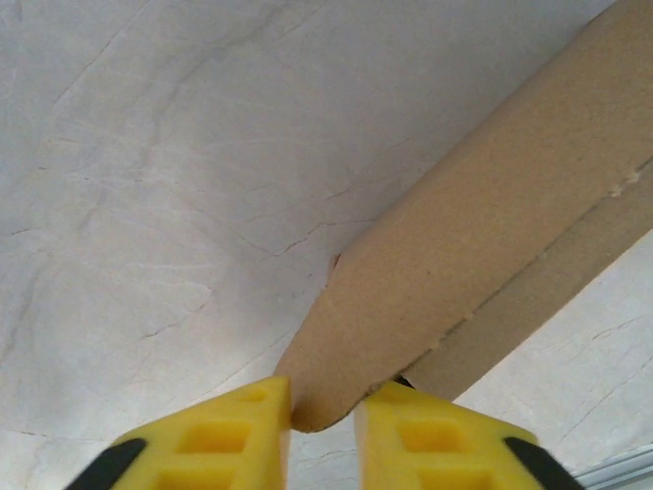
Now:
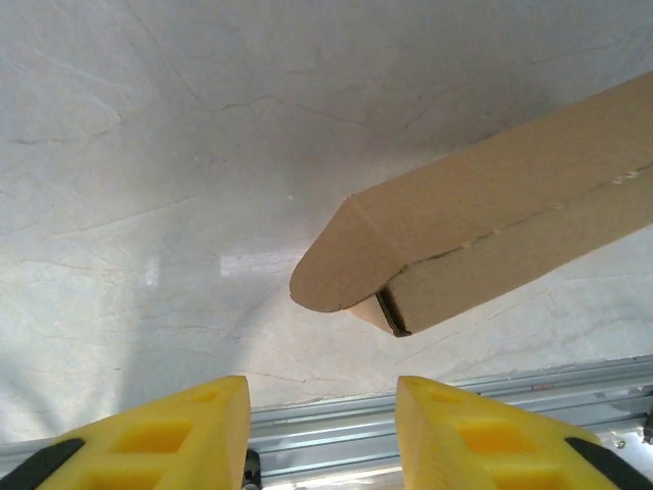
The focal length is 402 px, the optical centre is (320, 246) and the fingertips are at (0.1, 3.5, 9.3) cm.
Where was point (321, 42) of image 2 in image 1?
[348, 161]
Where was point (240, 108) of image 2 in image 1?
[300, 244]
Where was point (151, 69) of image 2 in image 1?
[221, 243]
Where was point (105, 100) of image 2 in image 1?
[195, 280]
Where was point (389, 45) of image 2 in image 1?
[408, 136]
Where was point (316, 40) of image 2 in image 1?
[343, 162]
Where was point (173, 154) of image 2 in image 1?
[260, 303]
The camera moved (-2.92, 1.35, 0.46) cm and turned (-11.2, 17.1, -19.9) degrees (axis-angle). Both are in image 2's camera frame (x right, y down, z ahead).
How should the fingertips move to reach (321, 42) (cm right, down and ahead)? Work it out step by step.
Match in image 1: (348, 161)
Lens distortion: small
Without the rotation = (348, 161) rotated by (11.2, -17.1, 19.9) degrees = (271, 68)
Shift in x = 271 - 321 = -50 px
Pixels from centre = 271 - 320 = -49 px
Depth = (focal length * move right - pixels from centre * move ahead) / shift = (402 * (-2.92) - (-49) * 0.46) / (-50) = (-1173.84 - (-22.54)) / (-50) = -1151.3 / (-50) = 23.0 cm
Right of the camera = (x - centre x) * depth / focal length = (321 - 320) * 23.0 / 402 = 0.1 cm
Down from the camera = (y - centre y) * depth / focal length = (42 - 246) * 23.0 / 402 = -11.7 cm
From the fingertips = (right, down, depth) - fingertips = (0.1, -11.7, 23.0) - (0.1, 3.5, 9.3) = (0.0, -15.2, 13.7) cm
Is that point where the fingertips would close? no
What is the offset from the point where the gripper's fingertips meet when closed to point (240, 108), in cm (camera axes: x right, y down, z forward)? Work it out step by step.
Match in image 1: (300, 244)
Lens distortion: small
Without the rotation = (300, 244) rotated by (11.2, -17.1, 19.9) degrees = (191, 133)
Shift in x = 191 - 240 = -49 px
Pixels from centre = 191 - 320 = -129 px
Depth = (focal length * move right - pixels from centre * move ahead) / shift = (402 * (-2.92) - (-129) * 0.46) / (-49) = (-1173.84 - (-59.34)) / (-49) = -1114.5 / (-49) = 22.7 cm
Right of the camera = (x - centre x) * depth / focal length = (240 - 320) * 22.7 / 402 = -4.5 cm
Down from the camera = (y - centre y) * depth / focal length = (108 - 246) * 22.7 / 402 = -7.8 cm
From the fingertips = (right, down, depth) - fingertips = (-4.5, -7.8, 22.7) - (0.1, 3.5, 9.3) = (-4.6, -11.3, 13.4) cm
Is that point where the fingertips would close? no
